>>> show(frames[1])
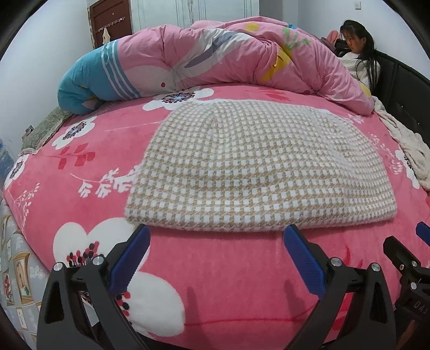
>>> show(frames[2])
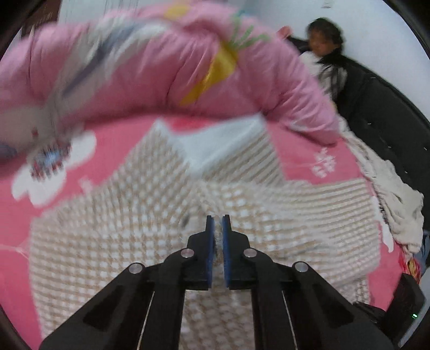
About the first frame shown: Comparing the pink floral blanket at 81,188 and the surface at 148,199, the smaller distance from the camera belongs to the surface at 148,199.
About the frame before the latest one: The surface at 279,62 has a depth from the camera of 45.0 cm.
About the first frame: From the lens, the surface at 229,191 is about 20.8 cm away.
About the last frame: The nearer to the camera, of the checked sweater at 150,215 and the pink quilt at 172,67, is the checked sweater.
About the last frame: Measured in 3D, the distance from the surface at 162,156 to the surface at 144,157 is 1.9 cm.
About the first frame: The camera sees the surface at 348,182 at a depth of 18.5 cm.
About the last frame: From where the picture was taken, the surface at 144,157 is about 15.6 cm away.
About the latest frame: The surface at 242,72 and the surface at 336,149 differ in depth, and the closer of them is the surface at 242,72.
